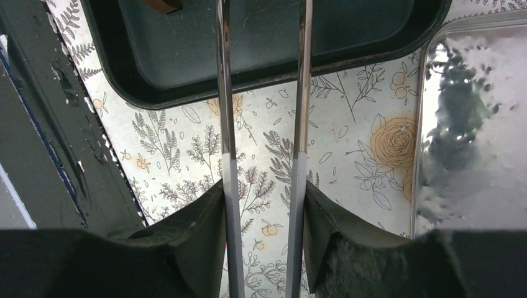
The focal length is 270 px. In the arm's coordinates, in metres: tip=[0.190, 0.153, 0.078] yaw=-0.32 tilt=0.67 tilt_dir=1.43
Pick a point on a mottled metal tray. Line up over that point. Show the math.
Mottled metal tray: at (471, 152)
Where the gripper would land: (279, 154)
Offset right in the image: about 0.144 m
Offset up in the image: about 0.005 m
Image right, in the arm's axes = (cos(yaw), sin(yaw)) = (cos(-0.32), sin(-0.32)) = (0.949, -0.315)
Image up, in the arm's axes = (-sin(yaw), cos(yaw)) = (0.315, 0.949)
Move = offset right * image right + offset up * image up = 0.144 * (0.949, -0.315) + 0.005 * (0.315, 0.949) = (0.138, -0.041) m
New position = tip + move = (0.190, 0.153) + (0.138, -0.041) = (0.328, 0.112) m
Distance to move = sqrt(0.138^2 + (-0.041)^2) = 0.144 m
Lined up before moving (within 0.02 m)? 0.144 >= 0.02, so no
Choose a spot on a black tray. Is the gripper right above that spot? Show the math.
Black tray: at (156, 46)
Where the gripper would land: (279, 154)
Offset right in the image: about -0.099 m
Offset up in the image: about 0.087 m
Image right, in the arm's axes = (cos(yaw), sin(yaw)) = (cos(-0.32), sin(-0.32)) = (0.949, -0.315)
Image up, in the arm's axes = (-sin(yaw), cos(yaw)) = (0.315, 0.949)
Move = offset right * image right + offset up * image up = -0.099 * (0.949, -0.315) + 0.087 * (0.315, 0.949) = (-0.067, 0.114) m
New position = tip + move = (0.190, 0.153) + (-0.067, 0.114) = (0.123, 0.267) m
Distance to move = sqrt((-0.067)^2 + 0.114^2) = 0.132 m
Lined up (within 0.02 m)? 0.132 >= 0.02, so no
